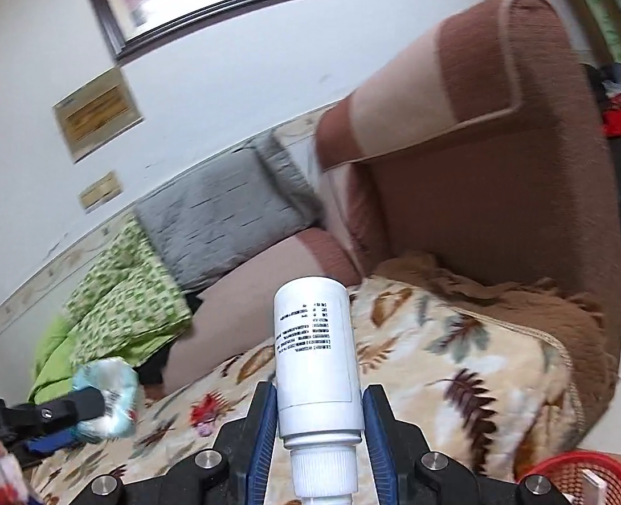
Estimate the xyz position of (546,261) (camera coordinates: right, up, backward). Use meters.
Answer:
(0.414, -0.002, -0.515)

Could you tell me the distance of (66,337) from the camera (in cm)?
100.2

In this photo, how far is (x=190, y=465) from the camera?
0.070 m

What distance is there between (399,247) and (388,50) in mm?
1005

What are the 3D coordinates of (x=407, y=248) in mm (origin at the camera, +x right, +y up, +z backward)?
(293, 17, -1034)

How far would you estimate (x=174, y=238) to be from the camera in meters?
1.080

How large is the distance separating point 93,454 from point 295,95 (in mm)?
1439

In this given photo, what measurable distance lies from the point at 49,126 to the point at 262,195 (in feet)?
3.139

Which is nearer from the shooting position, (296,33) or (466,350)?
(466,350)

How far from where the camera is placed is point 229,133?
1.272 m

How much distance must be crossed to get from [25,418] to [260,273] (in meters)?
0.972

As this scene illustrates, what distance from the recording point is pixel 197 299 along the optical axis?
105.8 centimetres

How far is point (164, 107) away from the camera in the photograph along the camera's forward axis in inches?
46.94

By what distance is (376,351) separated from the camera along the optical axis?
64.7 centimetres

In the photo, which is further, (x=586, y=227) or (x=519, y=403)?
(x=586, y=227)

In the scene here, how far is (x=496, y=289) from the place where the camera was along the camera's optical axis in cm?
59.4

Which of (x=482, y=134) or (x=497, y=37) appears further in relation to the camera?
(x=482, y=134)

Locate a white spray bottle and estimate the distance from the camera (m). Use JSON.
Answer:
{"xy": [317, 364], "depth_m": 0.109}
